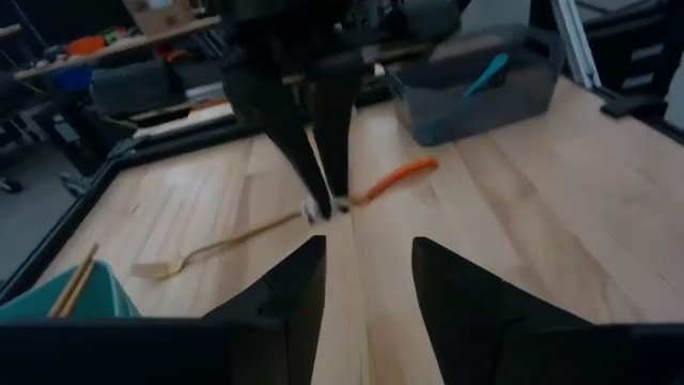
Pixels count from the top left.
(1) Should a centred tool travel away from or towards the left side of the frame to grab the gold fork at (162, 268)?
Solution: Towards
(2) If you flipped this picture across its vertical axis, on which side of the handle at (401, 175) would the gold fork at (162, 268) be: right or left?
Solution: Right
